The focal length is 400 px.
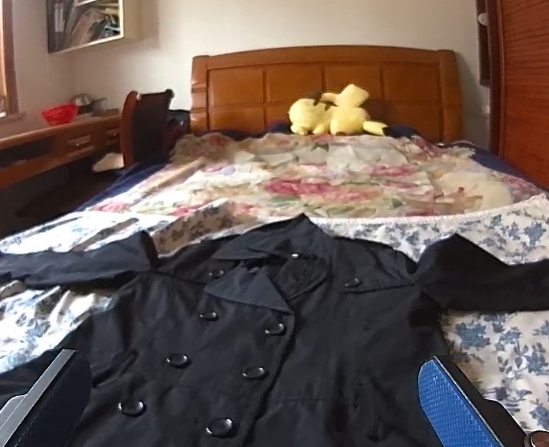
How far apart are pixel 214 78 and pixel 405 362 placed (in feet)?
6.549

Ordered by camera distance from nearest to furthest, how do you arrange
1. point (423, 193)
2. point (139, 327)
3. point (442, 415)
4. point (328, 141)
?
1. point (442, 415)
2. point (139, 327)
3. point (423, 193)
4. point (328, 141)

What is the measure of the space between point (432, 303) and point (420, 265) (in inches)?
3.40

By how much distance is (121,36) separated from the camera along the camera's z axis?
75.75 inches

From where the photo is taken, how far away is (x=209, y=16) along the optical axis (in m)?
2.038

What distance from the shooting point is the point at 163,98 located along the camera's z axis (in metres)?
1.713

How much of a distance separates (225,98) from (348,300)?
1765 millimetres

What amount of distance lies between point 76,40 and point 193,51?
72.8cm

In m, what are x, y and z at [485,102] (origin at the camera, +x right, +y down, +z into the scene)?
(1.200, -0.695, 1.952)

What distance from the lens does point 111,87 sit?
2248 millimetres

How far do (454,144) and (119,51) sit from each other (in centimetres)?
200.0

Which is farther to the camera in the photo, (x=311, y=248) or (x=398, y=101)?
(x=398, y=101)

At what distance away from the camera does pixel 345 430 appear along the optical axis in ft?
0.977

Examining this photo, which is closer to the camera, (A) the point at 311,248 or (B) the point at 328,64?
(A) the point at 311,248

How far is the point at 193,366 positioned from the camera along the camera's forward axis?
0.410m

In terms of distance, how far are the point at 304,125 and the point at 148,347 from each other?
5.083ft

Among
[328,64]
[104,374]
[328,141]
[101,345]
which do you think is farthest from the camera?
[328,64]

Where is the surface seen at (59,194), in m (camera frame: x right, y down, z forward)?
(-0.981, -0.143, 1.623)

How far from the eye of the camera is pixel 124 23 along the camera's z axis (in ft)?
6.304

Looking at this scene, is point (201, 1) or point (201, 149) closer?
point (201, 149)

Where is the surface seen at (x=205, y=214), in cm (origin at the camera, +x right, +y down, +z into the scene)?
(-15.1, -1.9, 86.1)

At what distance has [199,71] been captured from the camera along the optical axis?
2.091m

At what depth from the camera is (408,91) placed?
6.294ft
